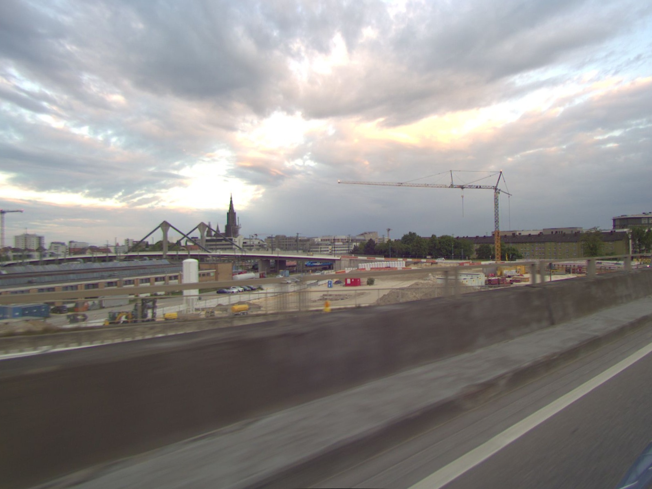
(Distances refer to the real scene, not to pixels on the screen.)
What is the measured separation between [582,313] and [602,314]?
0.53 metres

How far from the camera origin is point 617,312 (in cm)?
721

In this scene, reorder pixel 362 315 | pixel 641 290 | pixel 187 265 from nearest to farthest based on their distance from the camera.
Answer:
pixel 641 290, pixel 362 315, pixel 187 265

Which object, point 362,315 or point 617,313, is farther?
point 362,315

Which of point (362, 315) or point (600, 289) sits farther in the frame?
point (362, 315)

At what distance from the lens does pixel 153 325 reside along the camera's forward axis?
5809cm

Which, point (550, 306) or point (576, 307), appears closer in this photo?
point (550, 306)

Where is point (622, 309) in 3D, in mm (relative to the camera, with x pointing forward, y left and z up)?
(7477, -5631, -1189)

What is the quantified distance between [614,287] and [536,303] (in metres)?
3.43

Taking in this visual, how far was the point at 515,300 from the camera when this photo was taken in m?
5.56

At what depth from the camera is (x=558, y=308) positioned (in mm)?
6283

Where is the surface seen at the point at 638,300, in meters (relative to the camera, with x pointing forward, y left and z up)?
(8.51, -6.76, -1.15)

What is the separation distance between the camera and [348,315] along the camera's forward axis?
19621mm

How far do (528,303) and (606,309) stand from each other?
2.94 meters

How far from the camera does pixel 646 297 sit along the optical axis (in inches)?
356

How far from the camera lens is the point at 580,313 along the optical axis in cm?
675

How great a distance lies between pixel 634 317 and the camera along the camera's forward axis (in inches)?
268

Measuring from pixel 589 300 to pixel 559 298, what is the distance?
123 cm

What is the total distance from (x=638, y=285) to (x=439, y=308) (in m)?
15.6

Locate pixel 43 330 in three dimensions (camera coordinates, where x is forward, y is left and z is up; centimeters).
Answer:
(4795, 3245, -951)

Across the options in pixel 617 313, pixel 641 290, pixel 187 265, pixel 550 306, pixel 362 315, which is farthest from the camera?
pixel 187 265

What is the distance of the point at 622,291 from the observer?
8267mm

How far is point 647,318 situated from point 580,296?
136 cm
